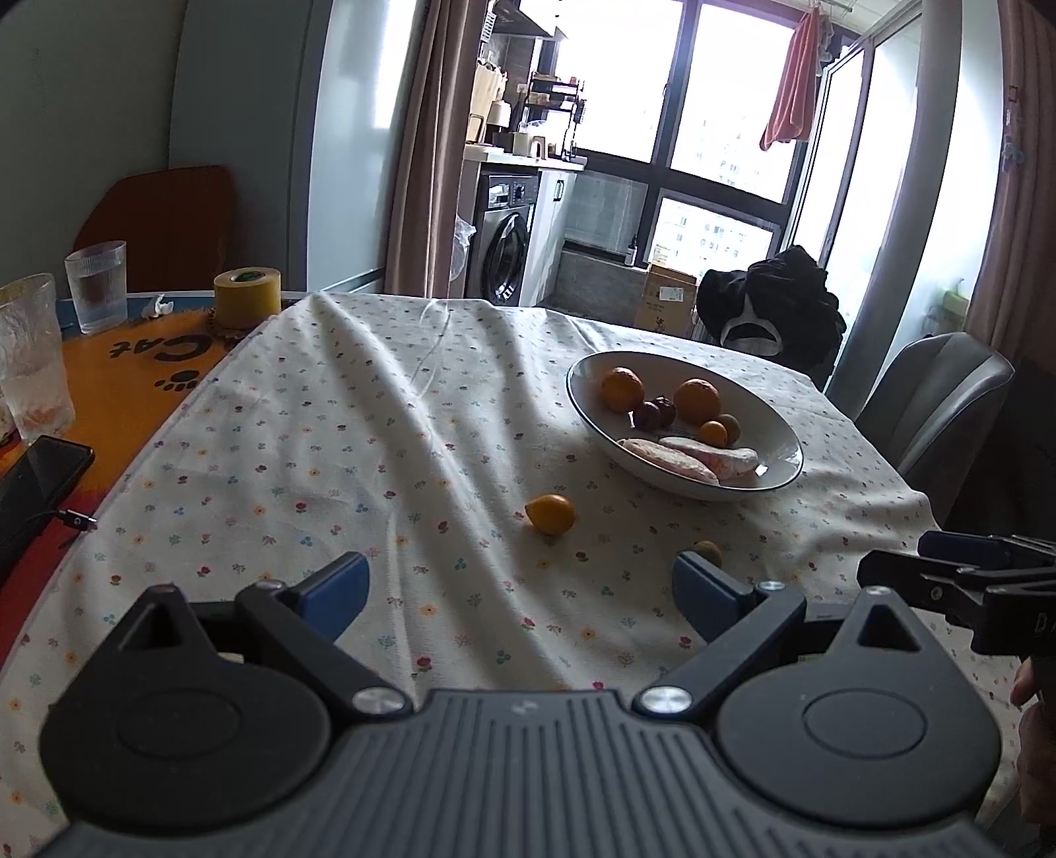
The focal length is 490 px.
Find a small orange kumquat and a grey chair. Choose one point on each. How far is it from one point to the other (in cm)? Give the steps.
Small orange kumquat: at (551, 513), depth ~ 29.1 cm
Grey chair: at (936, 402), depth ~ 92.0 cm
Gap in the image plane ~ 105.6 cm
Depth gap = 92.0 - 29.1 = 62.9 cm
Distance = sqrt(gap in the image plane**2 + depth gap**2) = sqrt(105.6**2 + 62.9**2) = 122.9 cm
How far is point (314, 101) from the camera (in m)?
0.747
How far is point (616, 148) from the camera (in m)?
2.586
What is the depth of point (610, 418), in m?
0.410
